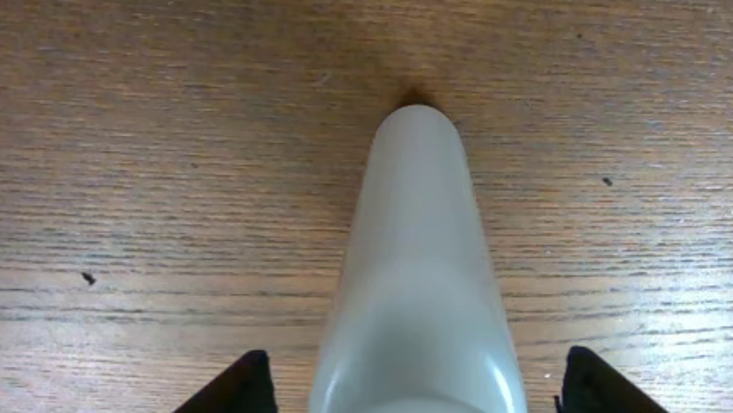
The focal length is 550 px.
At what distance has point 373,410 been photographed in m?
0.073

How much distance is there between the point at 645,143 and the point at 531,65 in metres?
0.042

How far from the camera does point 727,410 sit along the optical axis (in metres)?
0.191

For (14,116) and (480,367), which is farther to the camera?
(14,116)

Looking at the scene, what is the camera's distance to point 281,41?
0.152m

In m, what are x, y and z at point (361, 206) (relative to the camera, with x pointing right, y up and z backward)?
(-0.001, 0.000, -0.119)

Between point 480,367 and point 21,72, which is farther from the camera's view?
point 21,72

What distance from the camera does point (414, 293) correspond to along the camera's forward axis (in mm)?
85

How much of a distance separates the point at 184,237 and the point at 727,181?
16.8cm

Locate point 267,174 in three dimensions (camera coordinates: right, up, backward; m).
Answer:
(-0.029, 0.010, -0.169)

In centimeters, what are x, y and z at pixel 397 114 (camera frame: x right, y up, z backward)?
(0.9, 2.6, -15.3)

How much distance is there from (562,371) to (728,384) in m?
0.061

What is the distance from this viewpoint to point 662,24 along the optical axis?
0.460 feet

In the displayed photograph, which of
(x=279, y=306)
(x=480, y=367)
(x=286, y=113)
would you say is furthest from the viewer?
(x=279, y=306)

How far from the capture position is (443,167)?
0.414ft

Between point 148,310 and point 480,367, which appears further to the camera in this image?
point 148,310

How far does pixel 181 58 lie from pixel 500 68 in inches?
3.49

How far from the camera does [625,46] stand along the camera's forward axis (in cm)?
14.3

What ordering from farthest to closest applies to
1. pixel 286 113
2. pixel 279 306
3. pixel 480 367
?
pixel 279 306 → pixel 286 113 → pixel 480 367

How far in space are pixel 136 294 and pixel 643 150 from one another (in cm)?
16.7

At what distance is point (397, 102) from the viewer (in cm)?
15.6

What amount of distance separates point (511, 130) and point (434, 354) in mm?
95

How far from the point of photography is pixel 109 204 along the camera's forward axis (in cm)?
17.8
